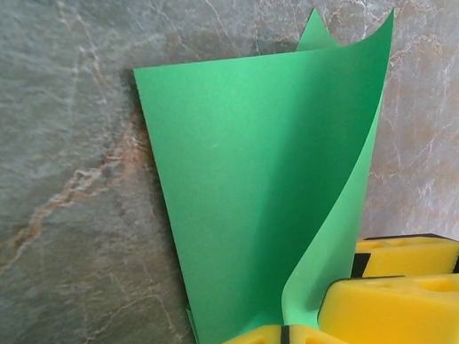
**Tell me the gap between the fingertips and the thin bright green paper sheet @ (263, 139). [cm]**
5.4

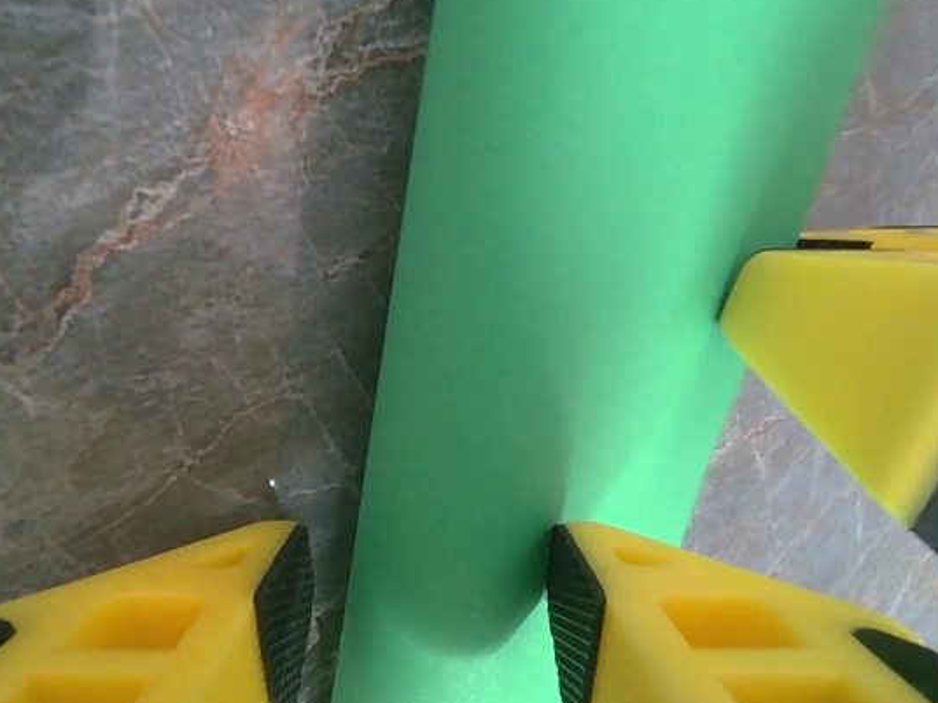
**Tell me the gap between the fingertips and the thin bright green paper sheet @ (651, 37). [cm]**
7.0

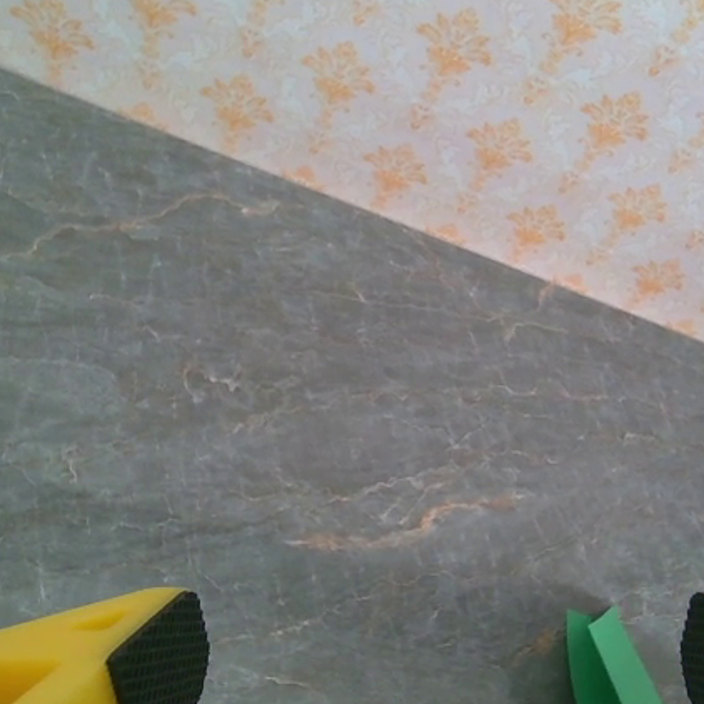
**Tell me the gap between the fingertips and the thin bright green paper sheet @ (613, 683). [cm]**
38.5

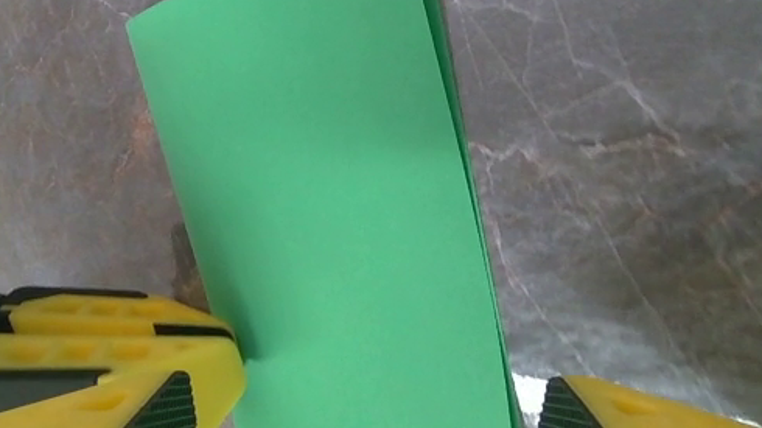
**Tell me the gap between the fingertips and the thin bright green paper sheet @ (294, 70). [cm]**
7.4

